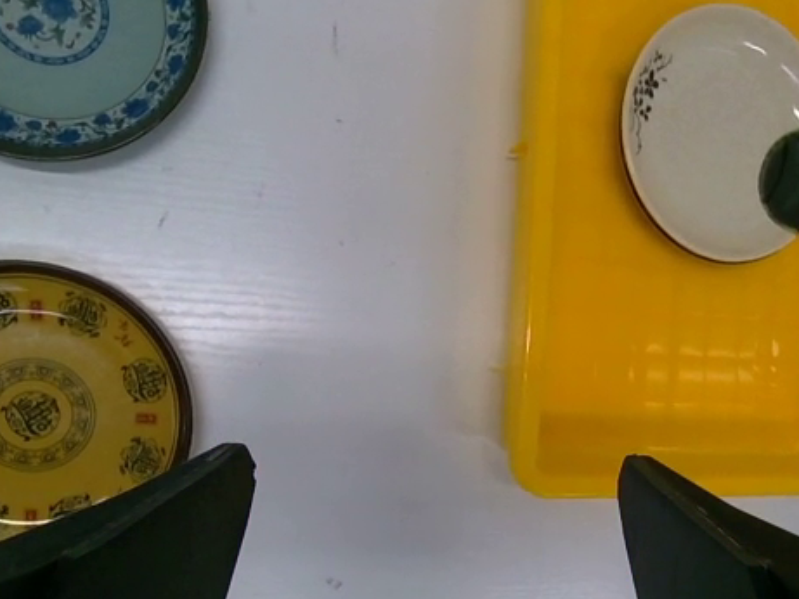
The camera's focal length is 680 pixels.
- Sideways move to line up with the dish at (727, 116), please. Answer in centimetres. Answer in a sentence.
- The lateral shift required before the jaws line up with the dish at (727, 116) is 16.8 cm to the right.
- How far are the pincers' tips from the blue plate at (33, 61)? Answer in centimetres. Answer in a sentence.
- The straight-line distance between the gripper tips and the blue plate is 31.1 cm.
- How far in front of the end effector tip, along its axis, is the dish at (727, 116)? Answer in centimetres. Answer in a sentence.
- Along where the gripper points, the separation between its tips and the dish at (727, 116) is 31.3 cm.
